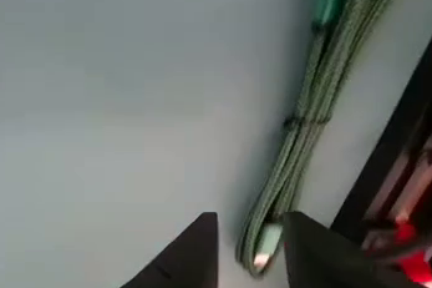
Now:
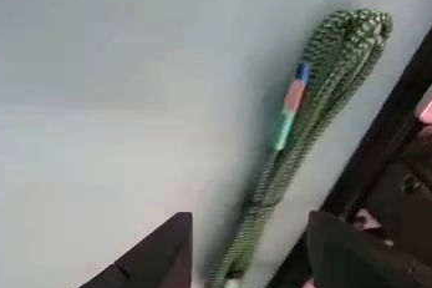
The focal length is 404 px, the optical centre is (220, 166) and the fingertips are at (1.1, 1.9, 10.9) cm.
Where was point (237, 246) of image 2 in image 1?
[278, 180]
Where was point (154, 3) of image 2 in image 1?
out of view
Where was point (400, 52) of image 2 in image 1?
out of view
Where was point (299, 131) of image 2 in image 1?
out of view
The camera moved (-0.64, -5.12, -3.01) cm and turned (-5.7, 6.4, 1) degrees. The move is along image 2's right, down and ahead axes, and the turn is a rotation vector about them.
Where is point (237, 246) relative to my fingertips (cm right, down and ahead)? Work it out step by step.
Match in image 1: (278, 180)
Lens distortion: small
With the camera's turn undone = (278, 180) rotated by (5.7, -6.4, -1) degrees = (232, 139)
Disparity in y = 139 - 246 = -107 px
Pixels from centre = 139 - 166 = -27 px
Depth = (focal length * move down - pixels from centre * move ahead) / disparity = (404 * (-5.12) - (-27) * (-3.01)) / (-107) = (-2068.48 - 81.27) / (-107) = -2149.75 / (-107) = 20.1 cm
Right of the camera = (x - centre x) * depth / focal length = (237 - 220) * 20.1 / 404 = 0.8 cm
Down from the camera = (y - centre y) * depth / focal length = (246 - 166) * 20.1 / 404 = 4.0 cm
Offset = (right, down, depth) - fingertips = (0.8, 4.0, 20.1) - (1.1, 1.9, 10.9) = (-0.3, 2.1, 9.2) cm
Is that point where the fingertips would close? no
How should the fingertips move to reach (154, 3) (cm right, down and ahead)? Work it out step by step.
Match in image 1: out of view, so can't triangulate
Estimated depth ~ 11.9 cm
Right of the camera = (x - centre x) * depth / focal length = (154 - 220) * 11.9 / 404 = -1.9 cm
Down from the camera = (y - centre y) * depth / focal length = (3 - 166) * 11.9 / 404 = -4.8 cm
Offset = (right, down, depth) - fingertips = (-1.9, -4.8, 11.9) - (1.1, 1.9, 10.9) = (-3.0, -6.7, 1.0) cm
Is that point where the fingertips would close? no
